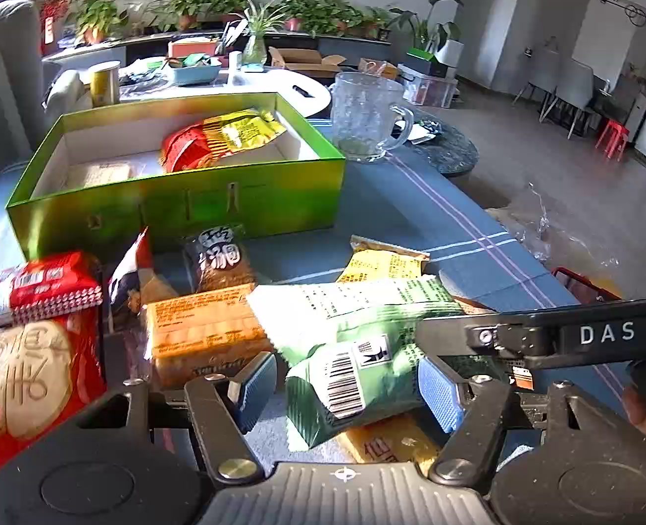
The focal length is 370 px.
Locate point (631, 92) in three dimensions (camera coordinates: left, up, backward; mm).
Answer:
(-4121, 2380, -3316)

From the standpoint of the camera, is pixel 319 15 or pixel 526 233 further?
pixel 319 15

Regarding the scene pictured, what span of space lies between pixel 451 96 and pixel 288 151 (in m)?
2.661

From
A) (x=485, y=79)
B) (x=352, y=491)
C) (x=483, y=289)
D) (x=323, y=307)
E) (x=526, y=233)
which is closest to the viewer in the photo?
(x=352, y=491)

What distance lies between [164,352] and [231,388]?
0.265ft

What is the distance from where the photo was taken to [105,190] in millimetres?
211

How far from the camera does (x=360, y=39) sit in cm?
226.9

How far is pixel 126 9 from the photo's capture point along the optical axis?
1.599 m

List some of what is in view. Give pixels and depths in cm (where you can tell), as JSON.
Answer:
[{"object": "orange biscuit pack", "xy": [201, 329], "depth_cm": 17.5}, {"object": "blue tablecloth", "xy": [444, 220], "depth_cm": 35.0}, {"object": "green snack packet", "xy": [370, 359], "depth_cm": 13.9}, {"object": "glass mug", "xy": [370, 117]}, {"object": "green box", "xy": [172, 206], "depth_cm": 24.0}, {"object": "yellow packet", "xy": [384, 265], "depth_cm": 26.2}]

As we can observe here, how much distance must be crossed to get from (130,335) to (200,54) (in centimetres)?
105.6

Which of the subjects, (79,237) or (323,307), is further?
(79,237)

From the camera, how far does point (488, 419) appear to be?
7.2 cm

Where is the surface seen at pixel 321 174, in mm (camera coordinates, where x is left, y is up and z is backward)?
(1, 65, -273)

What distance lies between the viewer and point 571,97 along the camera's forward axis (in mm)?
2892

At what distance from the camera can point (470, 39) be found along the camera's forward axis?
3.184 meters

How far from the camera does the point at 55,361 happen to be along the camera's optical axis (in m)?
0.129

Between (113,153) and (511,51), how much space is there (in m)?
4.319

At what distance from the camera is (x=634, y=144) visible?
3753 millimetres
